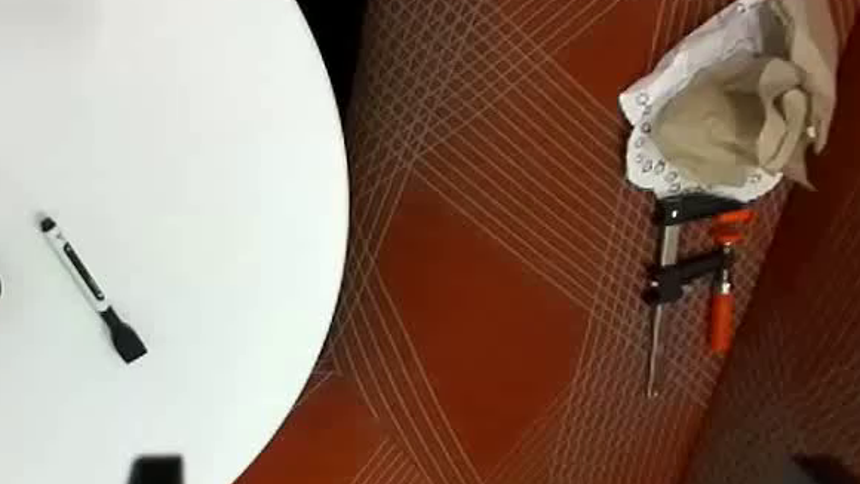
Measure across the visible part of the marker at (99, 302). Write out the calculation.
True span ≈ 12.7 cm
Opposite edges: (42, 215), (137, 359)
Span in pixels = √((137 - 42)² + (359 - 215)²) = 173 px
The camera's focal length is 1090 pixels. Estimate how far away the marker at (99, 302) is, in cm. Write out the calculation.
Distance = focal length × true span / span in pixels = 1090 × 12.7 / 173 = 80.0 cm
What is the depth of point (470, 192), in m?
1.126
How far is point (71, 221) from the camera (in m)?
0.730
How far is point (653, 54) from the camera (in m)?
1.096
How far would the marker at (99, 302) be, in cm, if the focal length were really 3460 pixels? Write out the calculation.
Distance = focal length × true span / span in pixels = 3460 × 12.7 / 173 = 254.0 cm
